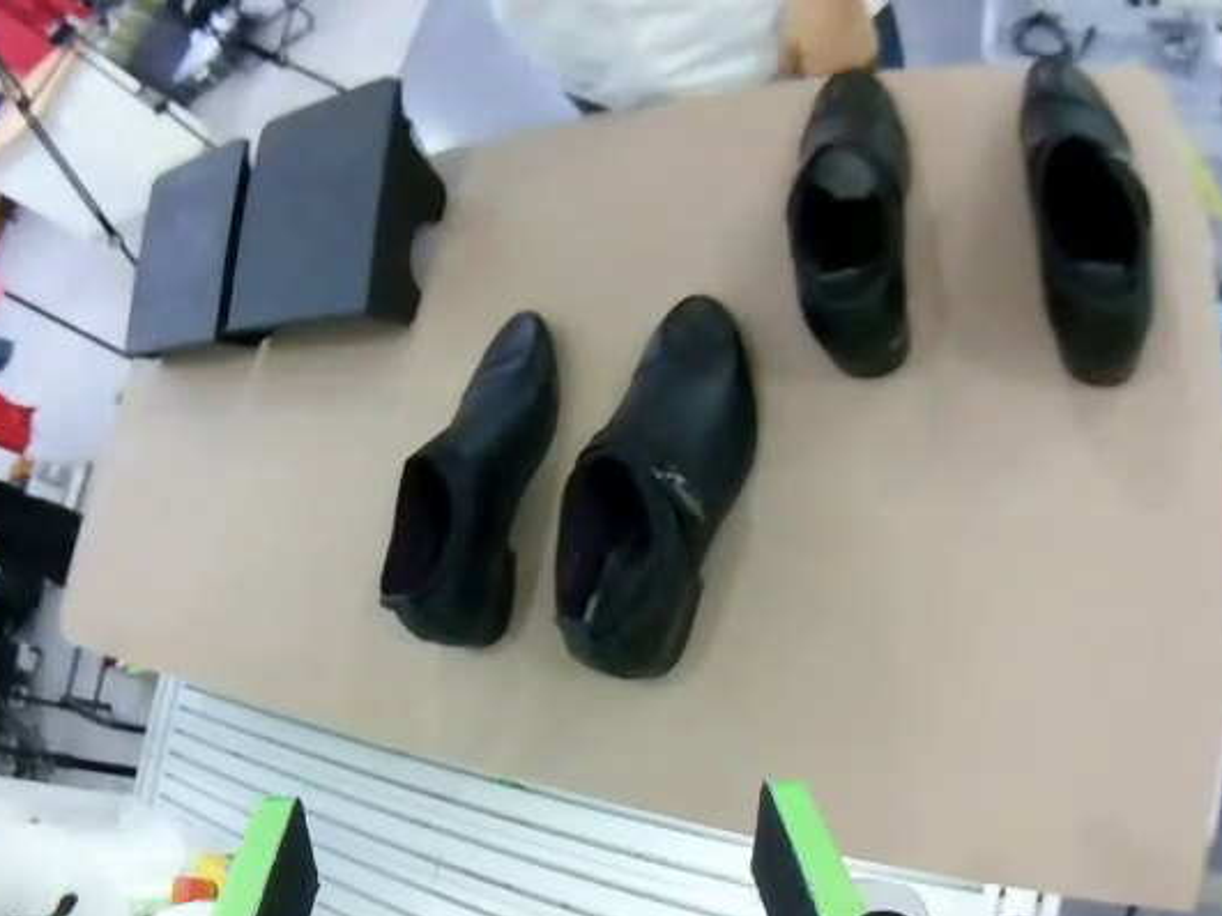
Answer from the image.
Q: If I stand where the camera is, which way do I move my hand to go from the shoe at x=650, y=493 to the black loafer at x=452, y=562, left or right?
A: left
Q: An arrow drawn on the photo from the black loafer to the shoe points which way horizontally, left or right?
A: right
